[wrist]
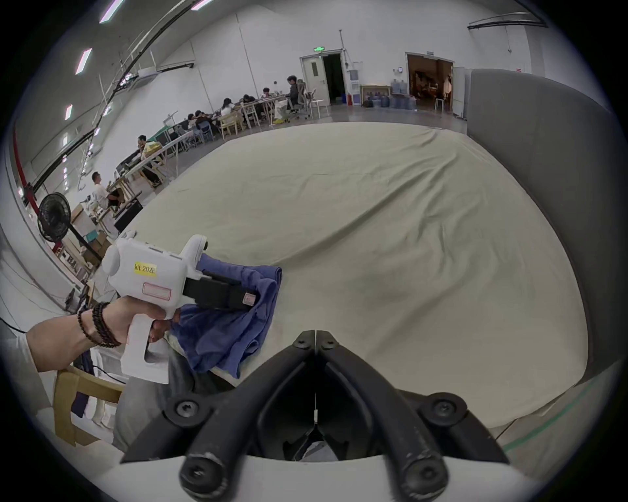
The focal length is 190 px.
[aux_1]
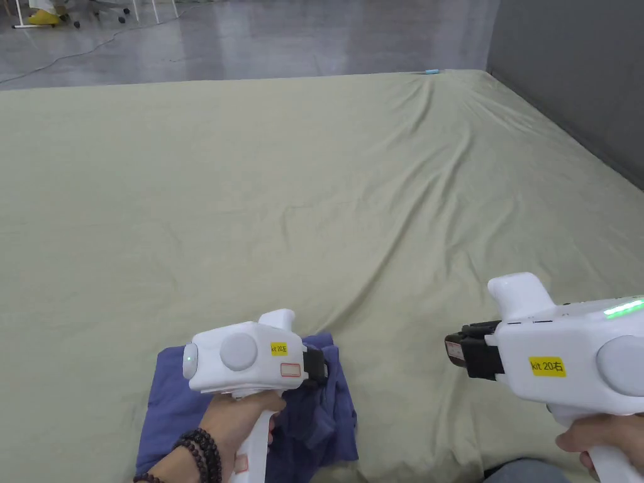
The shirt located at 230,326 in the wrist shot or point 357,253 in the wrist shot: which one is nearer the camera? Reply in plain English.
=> The shirt located at 230,326 in the wrist shot is closer to the camera.
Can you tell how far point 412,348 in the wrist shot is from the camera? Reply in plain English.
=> The camera is 217mm from point 412,348 in the wrist shot.
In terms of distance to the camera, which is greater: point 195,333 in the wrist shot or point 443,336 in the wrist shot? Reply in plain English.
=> Point 195,333 in the wrist shot is the more distant one.
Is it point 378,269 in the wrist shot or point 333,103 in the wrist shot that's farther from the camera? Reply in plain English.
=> That would be point 333,103 in the wrist shot.
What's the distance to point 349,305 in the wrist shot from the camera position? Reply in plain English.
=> 278mm from the camera.
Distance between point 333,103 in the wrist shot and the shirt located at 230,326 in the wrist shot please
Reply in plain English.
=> Roughly 7674mm.
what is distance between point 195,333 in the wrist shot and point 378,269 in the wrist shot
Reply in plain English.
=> My estimate is 340mm.
